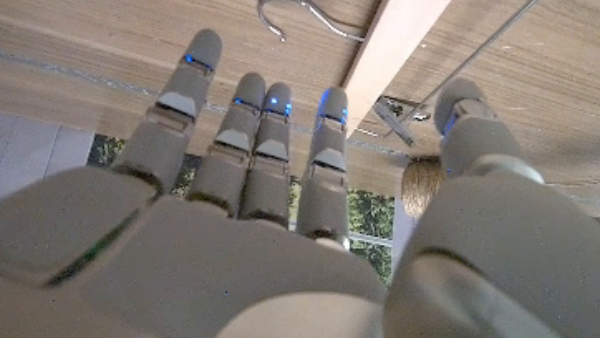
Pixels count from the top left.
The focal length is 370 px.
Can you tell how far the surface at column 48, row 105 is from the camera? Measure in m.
0.508 m.

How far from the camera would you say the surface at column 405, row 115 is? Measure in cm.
34.3 cm, roughly.

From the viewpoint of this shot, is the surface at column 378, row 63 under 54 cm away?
yes

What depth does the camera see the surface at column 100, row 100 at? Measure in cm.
Around 45.4 cm.

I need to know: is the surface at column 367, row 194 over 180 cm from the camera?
no

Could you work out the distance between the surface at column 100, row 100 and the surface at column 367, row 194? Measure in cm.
Straight line: 49.9 cm.

